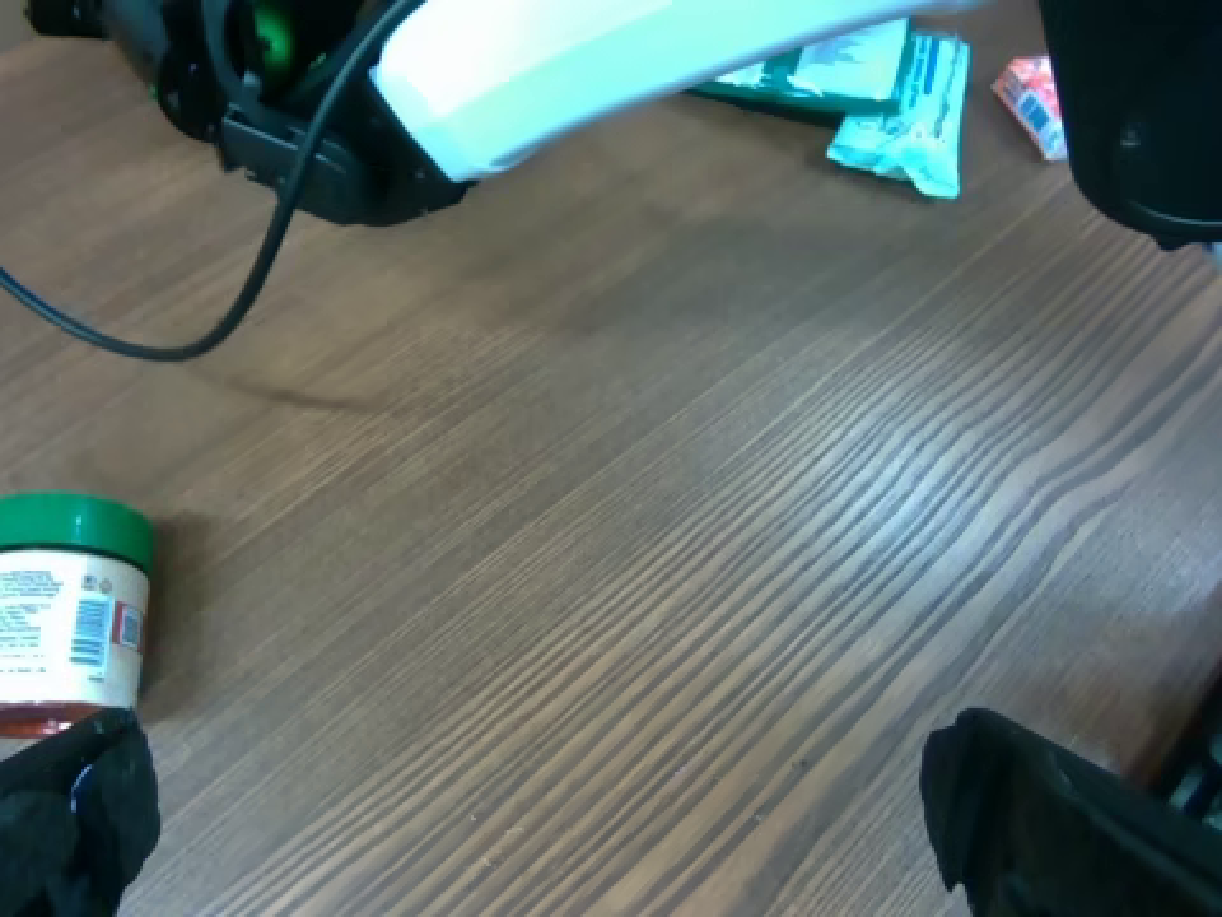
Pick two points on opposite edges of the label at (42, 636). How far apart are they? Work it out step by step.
Real span: about 5.5 cm
Edge pixels: (42, 551), (42, 701)
Span in pixels = 701 - 551 = 150 px
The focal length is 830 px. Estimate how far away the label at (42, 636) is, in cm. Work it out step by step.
Distance = focal length * real span / span in pixels = 830 * 5.5 / 150 = 30.4 cm
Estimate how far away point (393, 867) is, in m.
0.329
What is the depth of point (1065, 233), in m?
0.510
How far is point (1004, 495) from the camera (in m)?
0.424
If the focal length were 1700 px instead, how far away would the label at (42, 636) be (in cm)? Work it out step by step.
Distance = focal length * real span / span in pixels = 1700 * 5.5 / 150 = 62.3 cm
